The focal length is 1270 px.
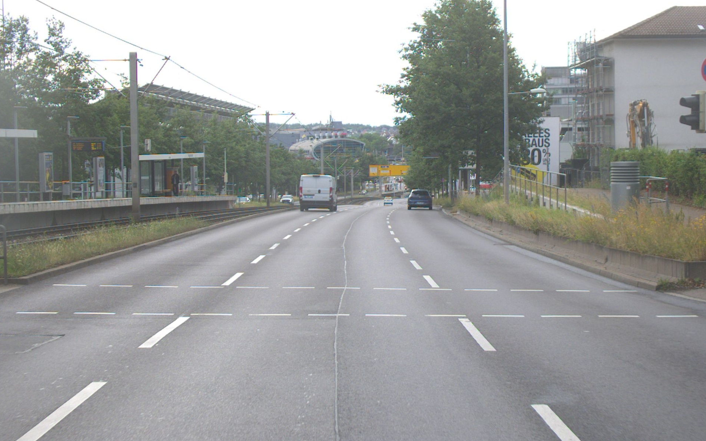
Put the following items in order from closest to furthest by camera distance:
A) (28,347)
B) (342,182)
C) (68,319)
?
(28,347) → (68,319) → (342,182)

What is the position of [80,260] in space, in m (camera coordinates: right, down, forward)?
(-5.09, 0.75, 23.73)

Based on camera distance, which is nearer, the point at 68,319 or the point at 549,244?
the point at 68,319

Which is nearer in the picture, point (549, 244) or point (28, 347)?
point (28, 347)

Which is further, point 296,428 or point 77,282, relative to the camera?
point 77,282

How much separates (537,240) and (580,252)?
5.72 meters

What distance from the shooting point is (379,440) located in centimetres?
771

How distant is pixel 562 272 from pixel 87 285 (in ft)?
29.0

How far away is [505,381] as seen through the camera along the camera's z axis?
10.1 m

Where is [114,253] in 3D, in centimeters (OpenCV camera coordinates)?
(-494, 68, 2630)

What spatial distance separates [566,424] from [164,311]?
834 cm

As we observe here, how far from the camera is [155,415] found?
8598 millimetres

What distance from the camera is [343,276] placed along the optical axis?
863 inches

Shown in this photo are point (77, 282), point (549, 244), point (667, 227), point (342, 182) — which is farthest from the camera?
point (342, 182)

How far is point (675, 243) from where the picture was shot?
68.7ft

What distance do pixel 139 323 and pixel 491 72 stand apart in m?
57.5

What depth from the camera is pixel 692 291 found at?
18.9 meters

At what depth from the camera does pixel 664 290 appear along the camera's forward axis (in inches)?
765

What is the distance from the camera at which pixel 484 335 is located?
13269mm

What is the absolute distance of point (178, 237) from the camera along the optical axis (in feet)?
113

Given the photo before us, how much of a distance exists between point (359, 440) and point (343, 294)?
34.5ft

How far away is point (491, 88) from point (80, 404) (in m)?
61.3

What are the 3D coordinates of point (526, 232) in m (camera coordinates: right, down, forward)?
(5.33, 0.37, 39.17)
